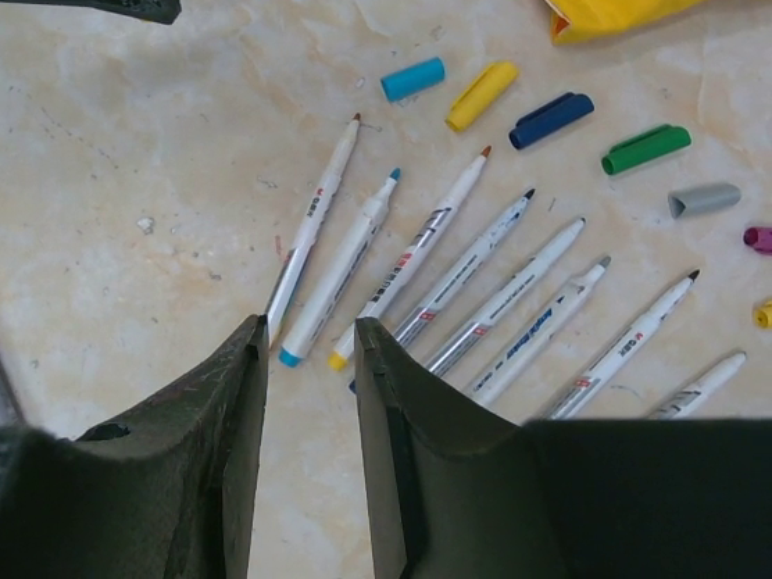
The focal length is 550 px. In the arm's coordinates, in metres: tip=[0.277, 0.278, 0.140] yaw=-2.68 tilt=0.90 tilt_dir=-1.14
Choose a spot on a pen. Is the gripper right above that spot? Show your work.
Pen: pixel (307, 328)
Going straight down, the gripper lands at: (307, 298)
Offset right in the image ≈ 0.000 m
Offset up in the image ≈ -0.014 m
Image right, in the arm's axes = (cos(yaw), sin(yaw)) = (cos(-2.68), sin(-2.68)) = (-0.895, -0.445)
Image up, in the arm's axes = (-sin(yaw), cos(yaw)) = (0.445, -0.895)
Move = offset right * image right + offset up * image up = 0.000 * (-0.895, -0.445) + (-0.014) * (0.445, -0.895) = (-0.006, 0.013) m
Goal = tip + move = (0.277, 0.278) + (-0.006, 0.013) = (0.271, 0.291) m
Length of the move = sqrt((-0.006)^2 + 0.013^2) = 0.014 m
Lined up (within 0.02 m)? 0.014 < 0.02, so yes
